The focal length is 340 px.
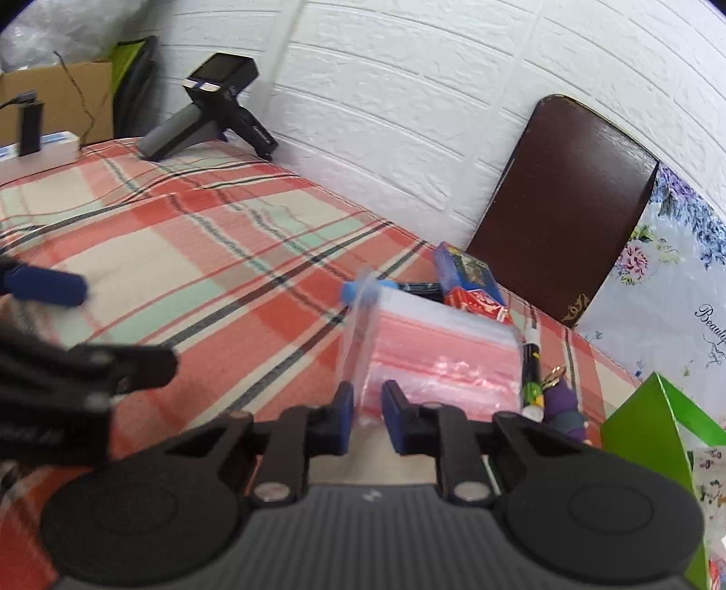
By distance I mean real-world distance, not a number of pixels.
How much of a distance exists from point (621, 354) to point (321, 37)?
61.1 cm

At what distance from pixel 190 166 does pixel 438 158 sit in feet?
0.994

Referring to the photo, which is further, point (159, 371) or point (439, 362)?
point (439, 362)

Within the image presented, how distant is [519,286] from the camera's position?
0.393 meters

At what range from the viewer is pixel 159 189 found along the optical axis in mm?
267

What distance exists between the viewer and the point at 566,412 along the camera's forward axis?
0.190 m

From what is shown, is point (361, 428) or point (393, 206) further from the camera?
point (393, 206)

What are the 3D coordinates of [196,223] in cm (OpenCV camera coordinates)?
(-14.0, -7.2, 23.8)

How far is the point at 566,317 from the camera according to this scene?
38.4cm

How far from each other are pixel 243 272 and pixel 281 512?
193 mm

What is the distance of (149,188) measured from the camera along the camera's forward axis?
0.870 ft

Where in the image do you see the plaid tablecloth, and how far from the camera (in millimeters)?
(182,272), 193 millimeters

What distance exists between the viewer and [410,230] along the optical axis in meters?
0.440

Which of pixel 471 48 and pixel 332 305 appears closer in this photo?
pixel 332 305

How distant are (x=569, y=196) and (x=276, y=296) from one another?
0.336 m

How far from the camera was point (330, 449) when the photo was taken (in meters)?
0.090

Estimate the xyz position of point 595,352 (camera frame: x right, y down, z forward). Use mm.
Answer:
(268, 47, 340)

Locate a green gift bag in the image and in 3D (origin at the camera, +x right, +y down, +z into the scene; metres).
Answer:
(653,422), at (0.193, 0.074, 0.162)

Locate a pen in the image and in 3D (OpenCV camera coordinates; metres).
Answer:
(530,367), at (0.110, 0.037, 0.215)

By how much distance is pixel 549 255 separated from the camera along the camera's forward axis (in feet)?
1.190
